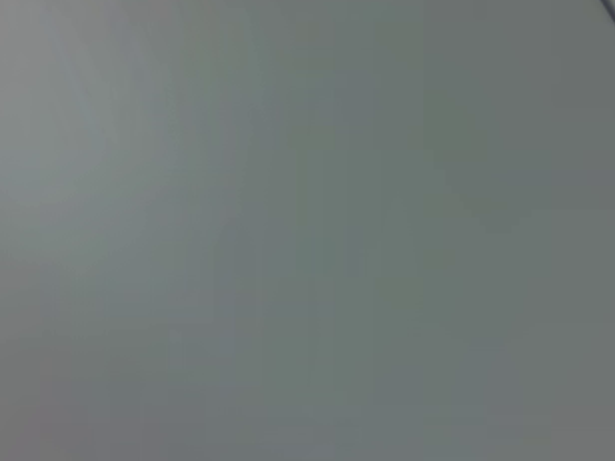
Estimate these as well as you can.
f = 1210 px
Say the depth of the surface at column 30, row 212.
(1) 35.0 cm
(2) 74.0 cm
(1)
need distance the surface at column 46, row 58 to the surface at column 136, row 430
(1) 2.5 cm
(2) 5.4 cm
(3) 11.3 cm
(3)
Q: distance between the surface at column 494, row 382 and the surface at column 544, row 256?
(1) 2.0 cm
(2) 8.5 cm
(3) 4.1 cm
(3)
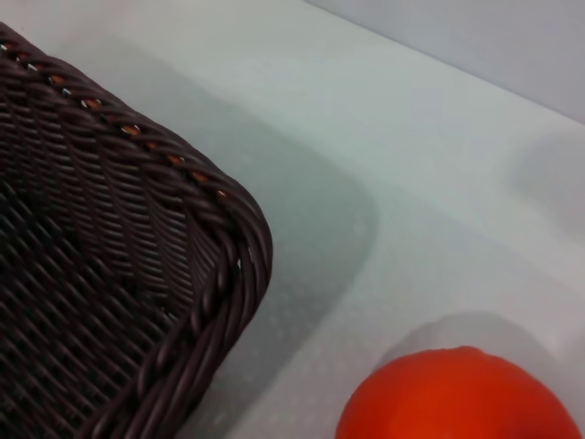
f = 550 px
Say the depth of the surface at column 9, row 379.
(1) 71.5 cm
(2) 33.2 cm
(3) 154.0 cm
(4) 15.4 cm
(2)
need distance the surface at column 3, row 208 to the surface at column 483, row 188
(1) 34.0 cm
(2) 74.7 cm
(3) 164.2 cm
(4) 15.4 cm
(1)
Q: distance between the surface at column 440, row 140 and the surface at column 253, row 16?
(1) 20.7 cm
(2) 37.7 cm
(1)
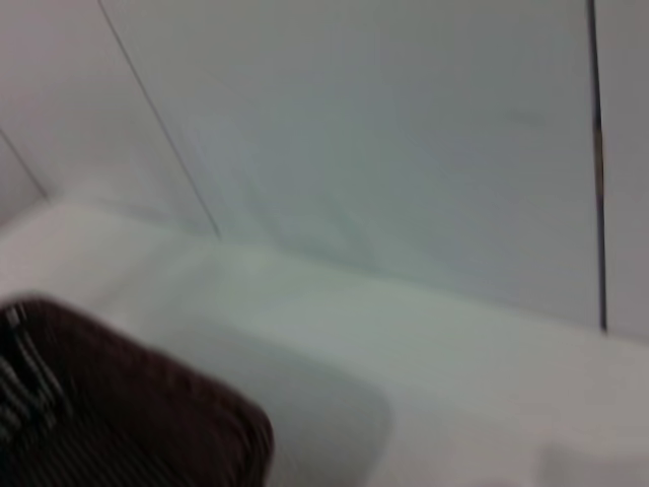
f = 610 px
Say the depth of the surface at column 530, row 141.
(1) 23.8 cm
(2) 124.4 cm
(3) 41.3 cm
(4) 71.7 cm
(3)
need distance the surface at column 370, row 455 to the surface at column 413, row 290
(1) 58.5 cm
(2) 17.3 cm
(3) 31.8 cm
(2)
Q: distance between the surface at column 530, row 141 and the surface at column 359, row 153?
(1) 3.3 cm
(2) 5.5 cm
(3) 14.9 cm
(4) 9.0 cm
(3)
